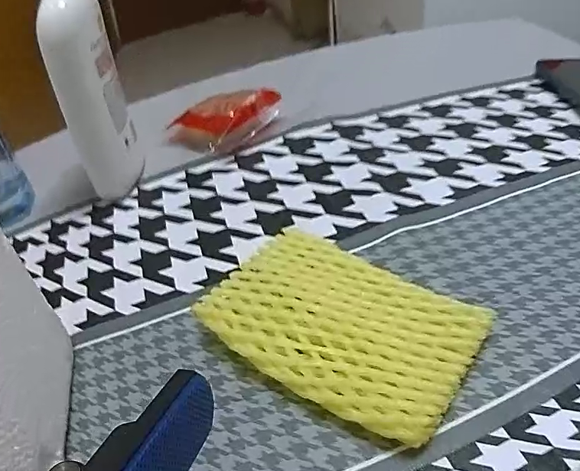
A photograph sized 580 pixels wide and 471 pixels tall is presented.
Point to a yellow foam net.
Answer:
(345, 331)

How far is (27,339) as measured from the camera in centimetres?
17.5

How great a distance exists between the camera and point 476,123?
30.9 centimetres

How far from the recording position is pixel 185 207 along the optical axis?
29.1 centimetres

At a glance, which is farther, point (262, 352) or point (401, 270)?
point (401, 270)

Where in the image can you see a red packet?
(226, 109)

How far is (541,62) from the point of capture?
1.142 ft

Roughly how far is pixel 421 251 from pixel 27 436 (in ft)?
0.65

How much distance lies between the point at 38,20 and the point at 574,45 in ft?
1.63

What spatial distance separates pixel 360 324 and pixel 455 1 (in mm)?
1311

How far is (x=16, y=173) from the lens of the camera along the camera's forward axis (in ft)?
1.06

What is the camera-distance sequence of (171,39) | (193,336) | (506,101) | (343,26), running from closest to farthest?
(193,336) < (506,101) < (343,26) < (171,39)

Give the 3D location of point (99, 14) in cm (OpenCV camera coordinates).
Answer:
(-13.3, -14.0, 26.8)

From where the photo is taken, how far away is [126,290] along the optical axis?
0.25 m

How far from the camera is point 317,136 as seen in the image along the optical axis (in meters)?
0.32

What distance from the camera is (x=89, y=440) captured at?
181 mm

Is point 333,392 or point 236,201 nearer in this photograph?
point 333,392

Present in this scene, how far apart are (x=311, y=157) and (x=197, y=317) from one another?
0.14 m

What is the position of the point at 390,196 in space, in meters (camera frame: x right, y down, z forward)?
(0.057, -0.022, 0.261)

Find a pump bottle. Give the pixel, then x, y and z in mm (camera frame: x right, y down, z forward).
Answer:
(85, 86), at (-130, -88, 261)
